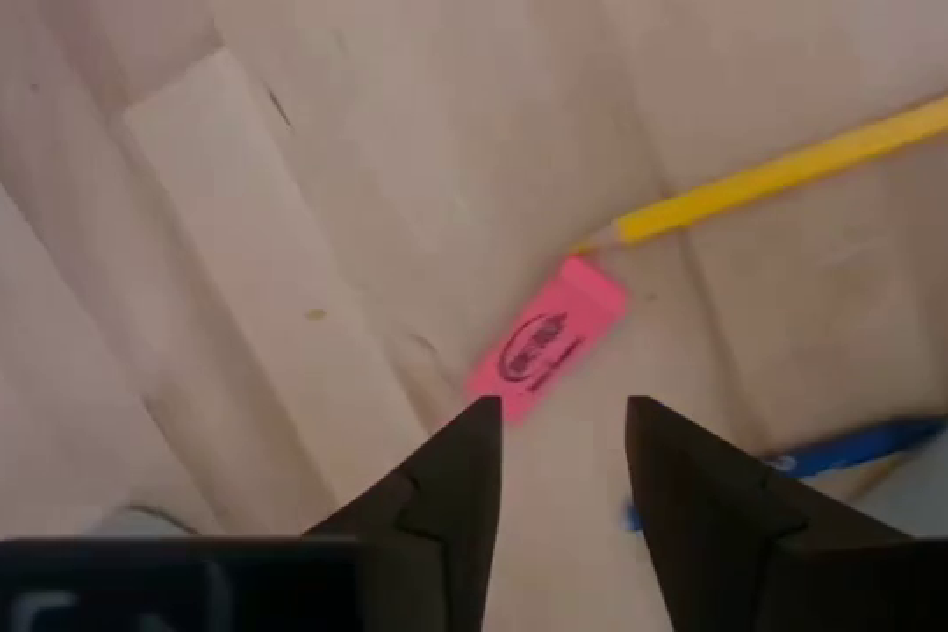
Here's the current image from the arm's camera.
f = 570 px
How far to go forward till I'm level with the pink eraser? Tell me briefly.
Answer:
About 47 mm.
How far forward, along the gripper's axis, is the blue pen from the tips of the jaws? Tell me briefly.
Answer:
Looks like 31 mm.
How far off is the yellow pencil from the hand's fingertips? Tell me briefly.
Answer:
Something like 89 mm.
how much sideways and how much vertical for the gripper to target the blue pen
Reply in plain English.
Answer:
75 mm to the right and 27 mm down in the gripper's frame.
